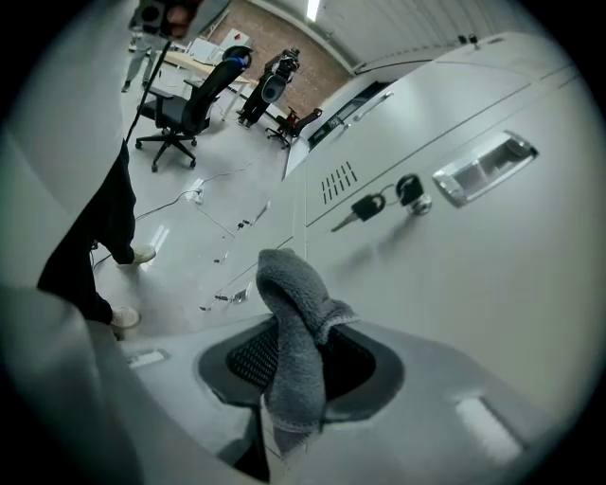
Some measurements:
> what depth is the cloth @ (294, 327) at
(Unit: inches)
3.2 inches
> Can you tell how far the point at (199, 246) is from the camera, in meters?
0.937 meters
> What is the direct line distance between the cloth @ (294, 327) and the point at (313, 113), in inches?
146.3 inches
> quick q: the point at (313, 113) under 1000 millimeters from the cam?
no
